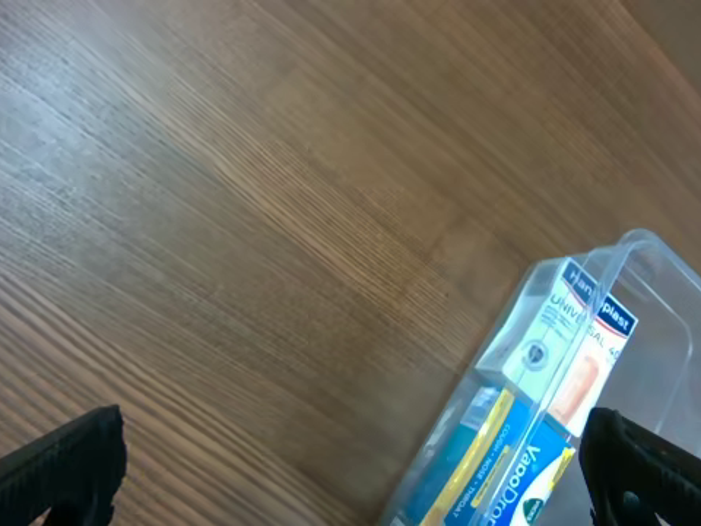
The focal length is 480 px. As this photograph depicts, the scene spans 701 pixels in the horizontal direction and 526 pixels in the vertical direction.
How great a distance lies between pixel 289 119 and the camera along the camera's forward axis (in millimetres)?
333

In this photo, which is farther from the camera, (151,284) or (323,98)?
(323,98)

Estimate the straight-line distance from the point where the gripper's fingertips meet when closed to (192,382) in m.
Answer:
0.229

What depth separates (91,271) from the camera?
0.284m

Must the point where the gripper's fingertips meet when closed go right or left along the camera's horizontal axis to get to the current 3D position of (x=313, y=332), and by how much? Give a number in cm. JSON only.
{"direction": "left", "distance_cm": 2.6}

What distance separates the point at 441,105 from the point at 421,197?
79 millimetres

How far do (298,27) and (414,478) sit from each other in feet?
1.102

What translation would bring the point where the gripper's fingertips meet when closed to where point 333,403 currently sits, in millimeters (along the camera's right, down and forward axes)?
(-12, 63, 231)

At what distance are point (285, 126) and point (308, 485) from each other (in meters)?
0.245

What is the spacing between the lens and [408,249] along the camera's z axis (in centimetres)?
35.5

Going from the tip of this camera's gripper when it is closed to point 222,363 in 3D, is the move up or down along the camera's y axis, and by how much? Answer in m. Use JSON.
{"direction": "down", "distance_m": 0.030}

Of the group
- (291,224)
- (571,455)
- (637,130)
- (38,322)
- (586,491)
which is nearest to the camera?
(38,322)

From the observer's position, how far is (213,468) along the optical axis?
29.7 cm

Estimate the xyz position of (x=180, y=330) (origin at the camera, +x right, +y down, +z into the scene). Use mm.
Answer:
(-106, 42, 297)

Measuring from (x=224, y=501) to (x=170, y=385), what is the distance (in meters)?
0.082

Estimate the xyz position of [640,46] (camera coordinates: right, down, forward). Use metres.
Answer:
(0.287, -0.215, 0.461)

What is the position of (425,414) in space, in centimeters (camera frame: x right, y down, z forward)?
(5.6, 11.1, 34.8)

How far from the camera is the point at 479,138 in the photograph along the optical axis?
1.266ft

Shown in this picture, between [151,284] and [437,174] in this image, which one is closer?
[151,284]

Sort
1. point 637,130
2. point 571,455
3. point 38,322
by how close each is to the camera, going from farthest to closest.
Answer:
1. point 637,130
2. point 571,455
3. point 38,322

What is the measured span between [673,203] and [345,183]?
341mm

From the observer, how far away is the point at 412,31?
14.73 inches

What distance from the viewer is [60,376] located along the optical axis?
274mm

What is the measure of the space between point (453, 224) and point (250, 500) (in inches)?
9.54

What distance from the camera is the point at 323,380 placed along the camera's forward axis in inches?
12.79

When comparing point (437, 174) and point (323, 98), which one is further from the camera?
point (437, 174)

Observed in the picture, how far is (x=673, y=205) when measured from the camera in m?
0.457
